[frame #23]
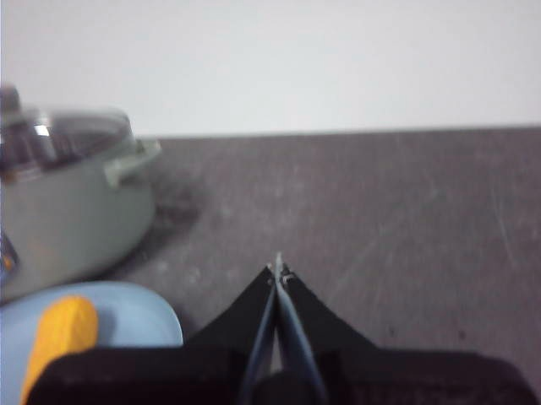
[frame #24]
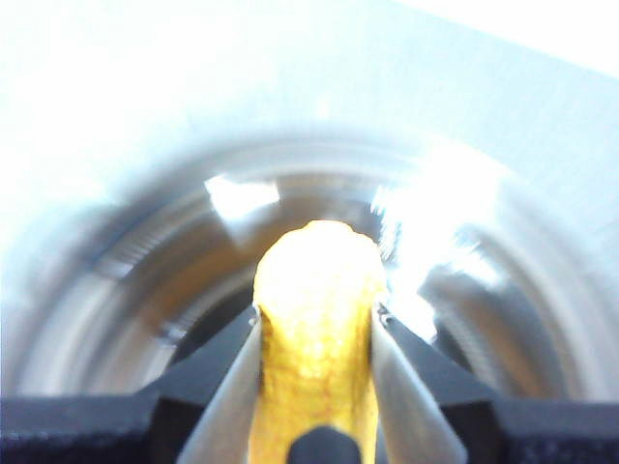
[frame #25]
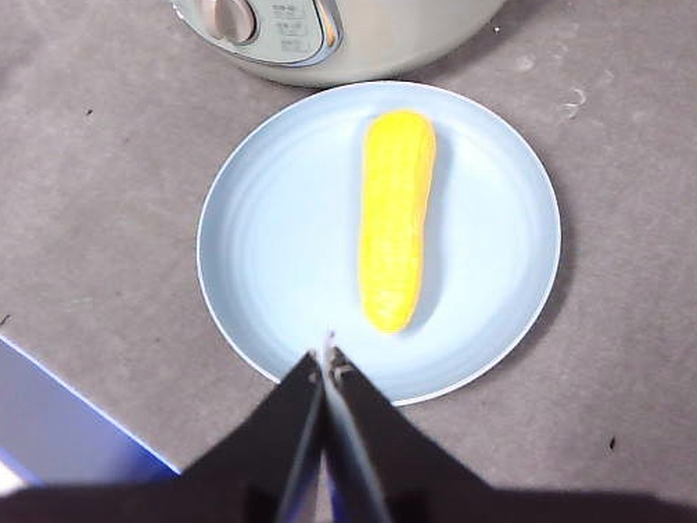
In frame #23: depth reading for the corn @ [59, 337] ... 274 millimetres
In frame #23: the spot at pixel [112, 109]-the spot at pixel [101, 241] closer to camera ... the spot at pixel [101, 241]
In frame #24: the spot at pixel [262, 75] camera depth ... 432 millimetres
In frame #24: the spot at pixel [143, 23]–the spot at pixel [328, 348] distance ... 490 millimetres
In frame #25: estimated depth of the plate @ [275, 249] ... 365 millimetres
